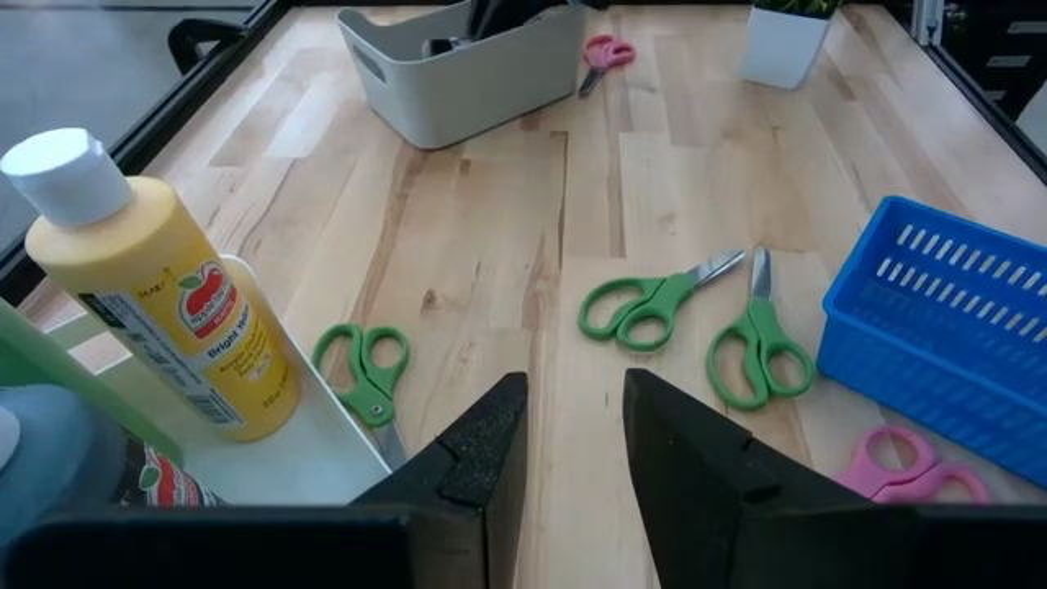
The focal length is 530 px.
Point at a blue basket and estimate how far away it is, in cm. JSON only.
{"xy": [936, 300], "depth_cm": 31.6}
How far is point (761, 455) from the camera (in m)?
0.069
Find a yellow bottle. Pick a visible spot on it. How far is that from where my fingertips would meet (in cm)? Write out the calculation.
Where the fingertips would meet: at (577, 392), depth ≈ 11.0 cm
Yellow bottle: at (118, 244), depth ≈ 17.9 cm
Forward = object depth − fingertip depth = 17.9 − 11.0 = 6.9 cm
Right of the fingertips ≈ -15.0 cm
Down from the fingertips ≈ -3.8 cm
Straight-line distance = √(forward² + right² + down²) = √(6.9² + (-15.0)² + (-3.8)²) = 16.9 cm
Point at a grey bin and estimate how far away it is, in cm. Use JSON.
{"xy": [445, 97], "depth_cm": 41.4}
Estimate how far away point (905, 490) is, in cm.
25.0
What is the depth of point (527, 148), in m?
0.449
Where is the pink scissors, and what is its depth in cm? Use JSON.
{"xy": [907, 485], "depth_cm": 25.1}
